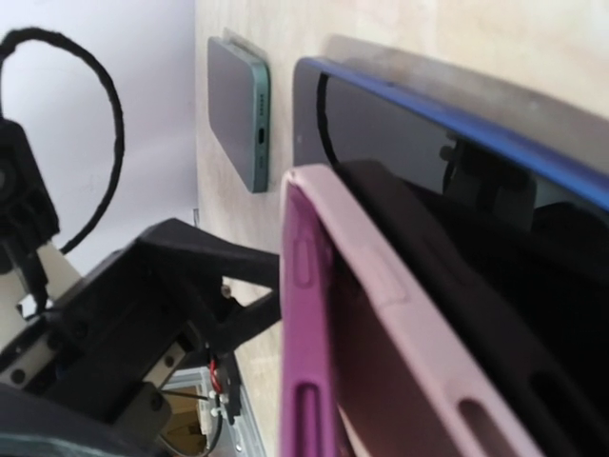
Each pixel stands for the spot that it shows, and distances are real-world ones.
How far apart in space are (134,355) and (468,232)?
0.156m

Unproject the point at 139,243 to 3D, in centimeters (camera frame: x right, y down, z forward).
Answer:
(-6.9, 0.6, 20.3)

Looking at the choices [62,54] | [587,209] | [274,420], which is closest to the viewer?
[587,209]

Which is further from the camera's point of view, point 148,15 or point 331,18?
point 148,15

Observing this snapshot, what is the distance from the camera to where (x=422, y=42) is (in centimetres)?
10.4

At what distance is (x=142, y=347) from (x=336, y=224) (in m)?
0.137

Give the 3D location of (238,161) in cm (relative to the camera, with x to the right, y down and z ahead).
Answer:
(-3.6, -4.0, 28.3)

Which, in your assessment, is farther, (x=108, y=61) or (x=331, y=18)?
(x=108, y=61)

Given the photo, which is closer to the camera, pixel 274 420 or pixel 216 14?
pixel 274 420

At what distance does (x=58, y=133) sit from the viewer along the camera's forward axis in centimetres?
56.3

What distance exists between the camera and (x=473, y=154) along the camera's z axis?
0.303 feet

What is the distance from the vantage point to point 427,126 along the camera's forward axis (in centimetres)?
10.2

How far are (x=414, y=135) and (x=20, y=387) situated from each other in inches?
6.50

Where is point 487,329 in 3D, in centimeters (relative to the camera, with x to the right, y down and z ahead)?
(3.2, 1.7, 7.8)

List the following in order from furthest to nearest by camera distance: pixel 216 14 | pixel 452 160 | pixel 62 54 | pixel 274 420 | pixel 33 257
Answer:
pixel 62 54, pixel 216 14, pixel 274 420, pixel 33 257, pixel 452 160

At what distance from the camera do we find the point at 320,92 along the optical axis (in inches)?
5.82

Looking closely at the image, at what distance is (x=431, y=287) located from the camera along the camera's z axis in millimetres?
90

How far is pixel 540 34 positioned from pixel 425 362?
55 millimetres

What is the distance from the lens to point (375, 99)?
11.6cm

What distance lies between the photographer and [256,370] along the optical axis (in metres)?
0.342

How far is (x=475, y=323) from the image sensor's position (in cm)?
7.9

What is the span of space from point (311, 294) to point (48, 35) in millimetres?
560

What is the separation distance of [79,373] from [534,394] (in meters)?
0.167
